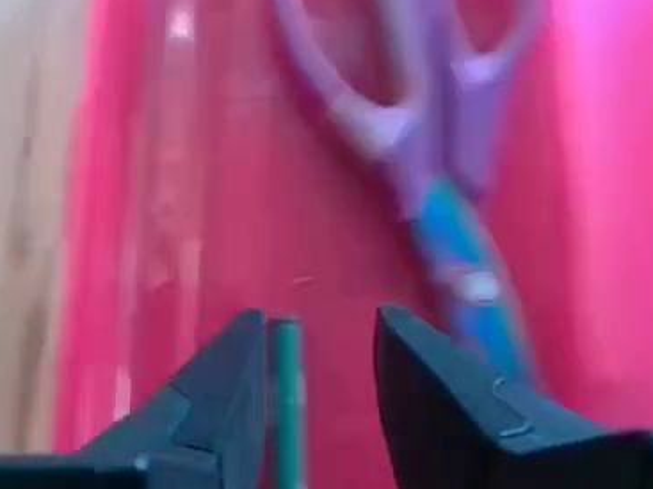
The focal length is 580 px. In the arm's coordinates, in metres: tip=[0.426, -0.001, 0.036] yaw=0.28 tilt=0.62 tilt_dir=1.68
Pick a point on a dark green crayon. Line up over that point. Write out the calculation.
Dark green crayon: at (285, 425)
Where the gripper would land: (289, 342)
Error right in the image ~ -0.001 m
Error up in the image ~ -0.019 m
Image right, in the arm's axes = (cos(yaw), sin(yaw)) = (cos(0.28), sin(0.28)) = (0.961, 0.276)
Image up, in the arm's axes = (-sin(yaw), cos(yaw)) = (-0.276, 0.961)
Move = error right * image right + error up * image up = -0.001 * (0.961, 0.276) + (-0.019) * (-0.276, 0.961) = (0.004, -0.019) m
Goal = tip + move = (0.426, -0.001) + (0.004, -0.019) = (0.430, -0.020) m
Length of the move = sqrt(0.004**2 + (-0.019)**2) = 0.019 m
Lined up before moving (within 0.02 m)? 0.019 < 0.02, so yes
